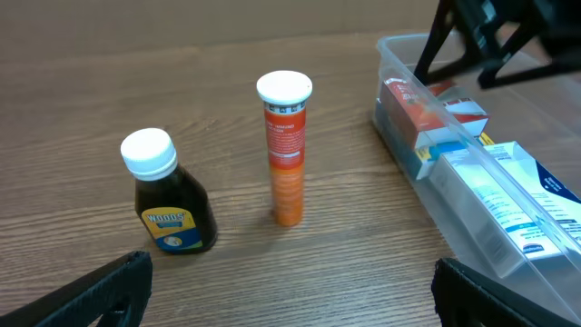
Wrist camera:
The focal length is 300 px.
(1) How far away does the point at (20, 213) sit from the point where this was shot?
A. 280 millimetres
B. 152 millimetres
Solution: A
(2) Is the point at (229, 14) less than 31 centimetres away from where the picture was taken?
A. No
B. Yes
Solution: A
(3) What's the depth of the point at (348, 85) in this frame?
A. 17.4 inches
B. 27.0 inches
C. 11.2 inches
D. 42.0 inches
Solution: A
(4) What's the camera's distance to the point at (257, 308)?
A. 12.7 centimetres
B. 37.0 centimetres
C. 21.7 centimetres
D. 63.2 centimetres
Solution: C
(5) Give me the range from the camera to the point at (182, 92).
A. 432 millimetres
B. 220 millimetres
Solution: A
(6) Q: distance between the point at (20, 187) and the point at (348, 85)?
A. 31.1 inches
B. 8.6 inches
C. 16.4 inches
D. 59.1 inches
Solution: C
